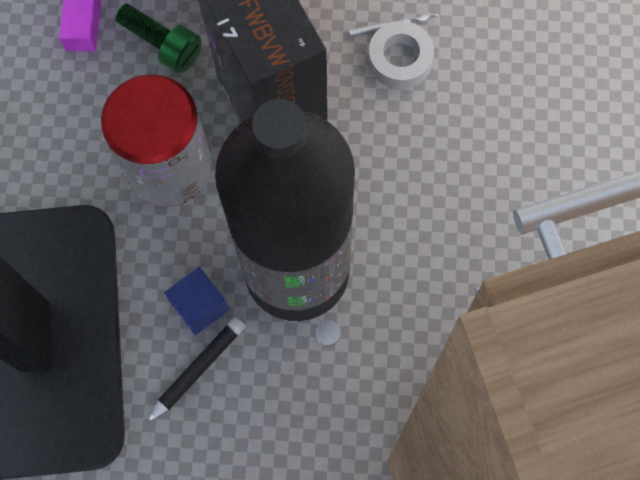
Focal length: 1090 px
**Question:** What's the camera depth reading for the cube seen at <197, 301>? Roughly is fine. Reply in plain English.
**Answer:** The depth is 86 cm.

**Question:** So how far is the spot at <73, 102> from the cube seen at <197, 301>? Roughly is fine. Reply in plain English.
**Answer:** The distance is about 22 cm.

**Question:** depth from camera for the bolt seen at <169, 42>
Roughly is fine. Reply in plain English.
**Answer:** Around 93 cm.

